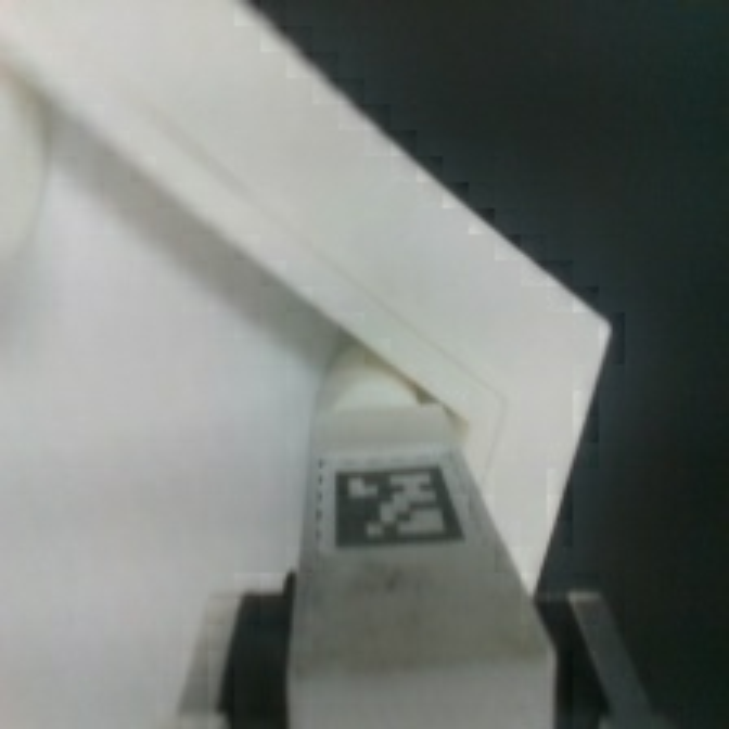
**Which is the more faraway one, the surface at x=545, y=401 or the surface at x=161, y=600? Reply in plain English.**
Of the pair the surface at x=545, y=401 and the surface at x=161, y=600, the one farther out is the surface at x=161, y=600.

**Which is the more faraway one, the surface at x=567, y=545 or the surface at x=372, y=385? Reply in plain English.**
Of the pair the surface at x=567, y=545 and the surface at x=372, y=385, the one farther out is the surface at x=567, y=545.

**Which is the more faraway one, the surface at x=408, y=261 or the surface at x=63, y=538? Reply in plain English.**
Of the pair the surface at x=408, y=261 and the surface at x=63, y=538, the one farther out is the surface at x=63, y=538.

